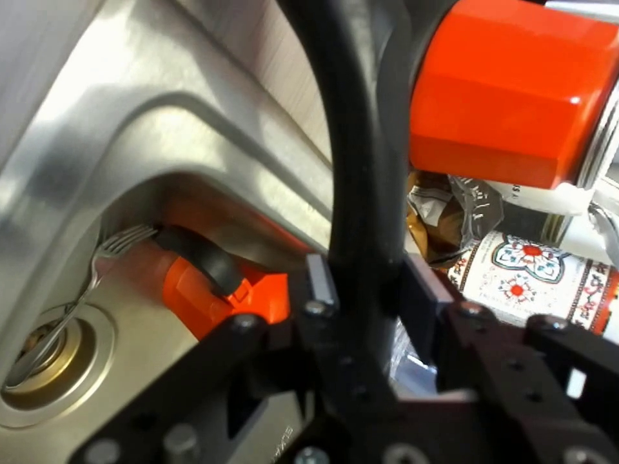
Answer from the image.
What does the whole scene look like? On the left is a stainless steel sink with a fork lying by the drain and an orange and black object beside it. On the right are a bright orange-red object, some crumpled packaging and a white container with a red and blue floral pattern. Black gripper parts fill the bottom of the view, and a curved black object runs up the middle.
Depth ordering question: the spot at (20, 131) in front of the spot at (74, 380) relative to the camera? yes
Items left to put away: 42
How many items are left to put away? There are 42 items left to put away.
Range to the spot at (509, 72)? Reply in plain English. Looking through the camera, the spot at (509, 72) is about 23 cm away.
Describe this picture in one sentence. A black gripper hovers at the edge of a metal sink holding a fork and an orange and black object, with a patterned container and other items to the right.
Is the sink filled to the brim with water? No, it isn't.
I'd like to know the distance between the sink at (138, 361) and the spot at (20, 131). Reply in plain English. The straight-line distance between the sink at (138, 361) and the spot at (20, 131) is 39 cm.
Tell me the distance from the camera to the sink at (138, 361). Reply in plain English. As far as I can tell, the sink at (138, 361) is 47 cm from the camera.
